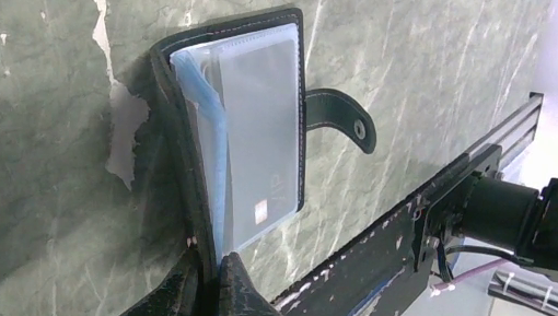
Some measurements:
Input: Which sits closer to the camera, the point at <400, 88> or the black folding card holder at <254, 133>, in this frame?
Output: Comparing how far the point at <400, 88> and the black folding card holder at <254, 133> are from the camera, the nearer is the black folding card holder at <254, 133>.
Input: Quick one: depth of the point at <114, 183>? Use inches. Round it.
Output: The point at <114, 183> sits 7 in from the camera.
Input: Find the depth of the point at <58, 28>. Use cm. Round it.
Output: The point at <58, 28> sits 14 cm from the camera.
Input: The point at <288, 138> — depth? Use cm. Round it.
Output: From the lens, the point at <288, 138> is about 22 cm away.
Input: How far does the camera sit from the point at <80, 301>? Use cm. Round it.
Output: From the lens, the point at <80, 301> is about 17 cm away.
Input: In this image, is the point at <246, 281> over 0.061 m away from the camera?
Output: yes
